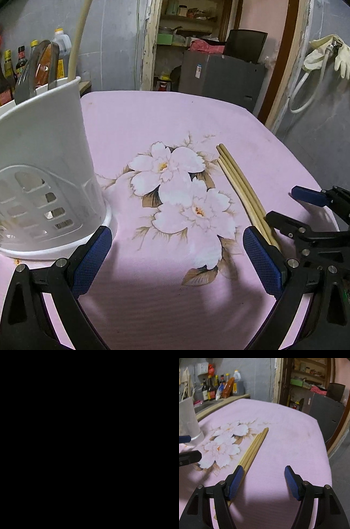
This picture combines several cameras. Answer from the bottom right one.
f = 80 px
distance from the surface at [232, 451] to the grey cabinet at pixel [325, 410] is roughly 1089 millimeters
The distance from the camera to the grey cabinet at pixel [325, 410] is 728 millimeters.
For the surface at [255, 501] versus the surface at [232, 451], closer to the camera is the surface at [255, 501].
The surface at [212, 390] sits 500 millimeters from the camera.
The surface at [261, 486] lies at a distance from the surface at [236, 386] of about 705 millimeters.
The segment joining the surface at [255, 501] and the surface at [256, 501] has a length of 2 millimeters.
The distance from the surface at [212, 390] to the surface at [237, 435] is 681 millimeters.
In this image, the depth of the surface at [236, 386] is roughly 513 millimeters.
